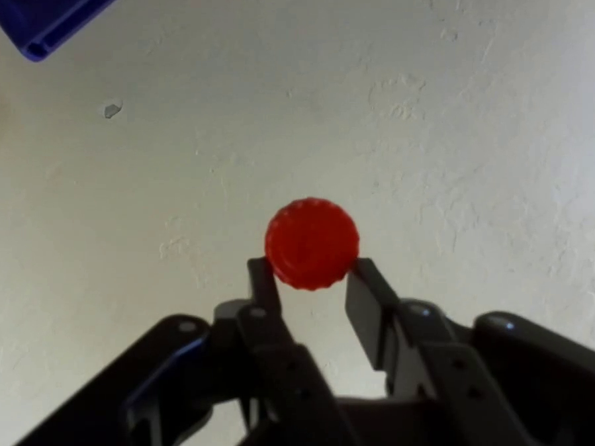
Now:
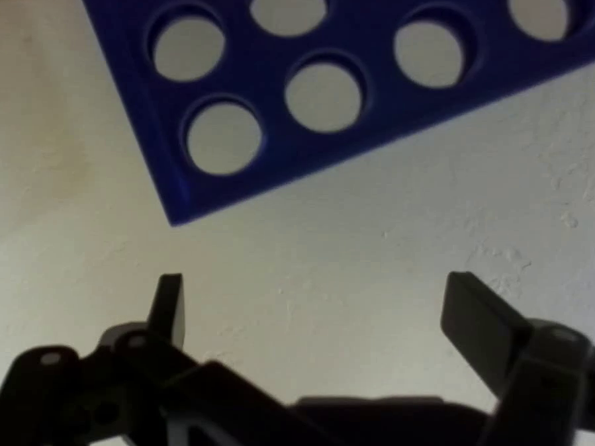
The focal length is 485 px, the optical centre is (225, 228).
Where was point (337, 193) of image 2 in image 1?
[237, 68]
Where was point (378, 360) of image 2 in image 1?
hidden
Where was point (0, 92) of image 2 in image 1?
out of view
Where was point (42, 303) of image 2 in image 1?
[1, 242]
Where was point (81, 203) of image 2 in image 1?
[9, 142]
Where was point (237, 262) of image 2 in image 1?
[165, 155]
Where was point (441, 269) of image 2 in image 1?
[348, 110]
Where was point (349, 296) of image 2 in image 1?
[273, 157]
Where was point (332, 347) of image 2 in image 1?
[270, 207]
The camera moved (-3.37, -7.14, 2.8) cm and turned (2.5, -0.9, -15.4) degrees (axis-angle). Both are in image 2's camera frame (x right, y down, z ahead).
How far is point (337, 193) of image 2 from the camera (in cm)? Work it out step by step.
Match in image 1: (237, 68)
Lens distortion: small
With the camera's turn undone = (237, 68) rotated by (-2.5, 0.9, 15.4) degrees = (283, 101)
Parallax in y = 101 - 193 = -92 px
Pixels from centre = 101 - 228 = -127 px
Depth = (focal length * move down - pixels from centre * move ahead) / parallax = (485 * (-7.14) - (-127) * 2.8) / (-92) = (-3462.9 - (-355.6)) / (-92) = -3107.3 / (-92) = 33.8 cm
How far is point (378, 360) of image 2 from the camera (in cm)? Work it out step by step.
Match in image 1: hidden, so can't triangulate
Depth by eye ≈ 33.4 cm
